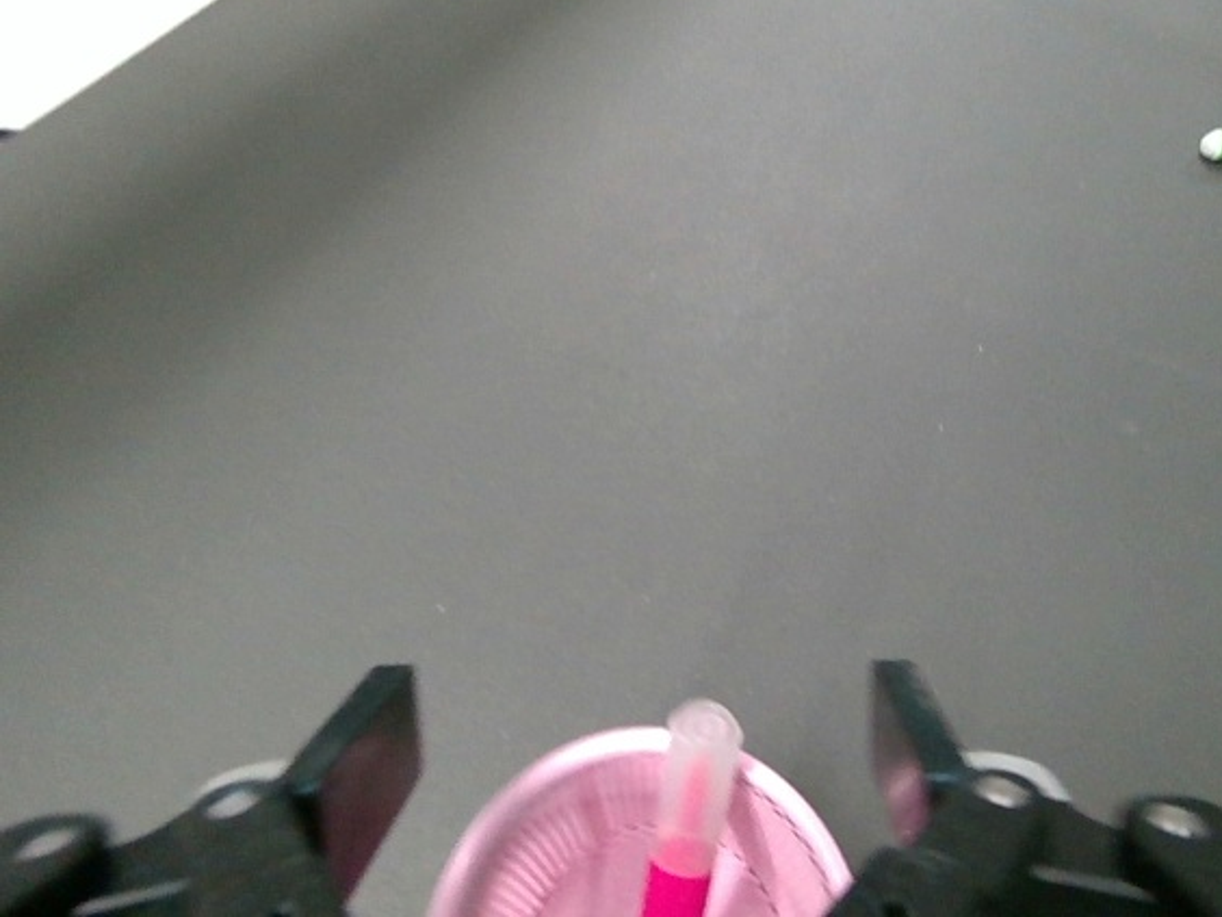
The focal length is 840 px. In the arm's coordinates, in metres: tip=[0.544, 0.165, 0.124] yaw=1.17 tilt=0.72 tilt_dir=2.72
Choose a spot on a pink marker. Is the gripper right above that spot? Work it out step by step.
Pink marker: at (694, 805)
Where the gripper would land: (653, 764)
Offset right in the picture ~ 0.010 m
Offset up in the picture ~ -0.008 m
Picture right, in the arm's axes = (cos(yaw), sin(yaw)) = (cos(1.17), sin(1.17)) = (0.390, 0.921)
Picture up, in the arm's axes = (-sin(yaw), cos(yaw)) = (-0.921, 0.390)
Move = offset right * picture right + offset up * picture up = 0.010 * (0.390, 0.921) + (-0.008) * (-0.921, 0.390) = (0.011, 0.006) m
Target = tip + move = (0.544, 0.165) + (0.011, 0.006) = (0.555, 0.171) m
Distance to move = sqrt(0.011**2 + 0.006**2) = 0.013 m
Lined up (within 0.02 m)? 0.013 < 0.02, so yes
